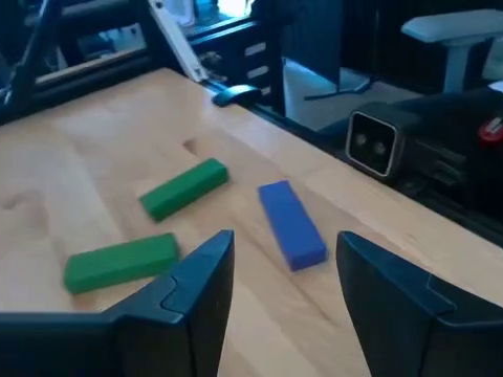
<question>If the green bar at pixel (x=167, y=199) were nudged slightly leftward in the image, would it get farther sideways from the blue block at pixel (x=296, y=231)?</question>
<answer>Yes.</answer>
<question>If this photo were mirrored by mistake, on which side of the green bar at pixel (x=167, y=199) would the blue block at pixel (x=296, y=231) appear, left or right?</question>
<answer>Left.</answer>
